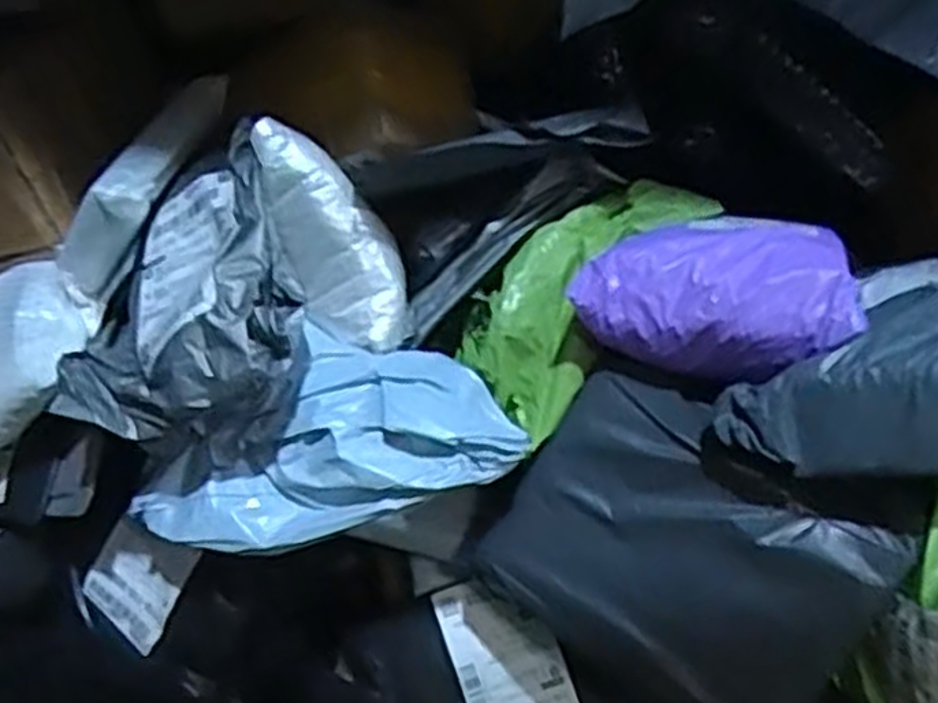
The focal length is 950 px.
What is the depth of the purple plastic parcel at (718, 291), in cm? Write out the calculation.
Opposite edges: (578, 321), (855, 277)
Actual span ≈ 15.9 cm
Span in pixels = √((855 - 578)² + (321 - 277)²) = 280 px
Depth = focal length · actual span / span in pixels = 950 · 15.9 / 280 = 53.9 cm
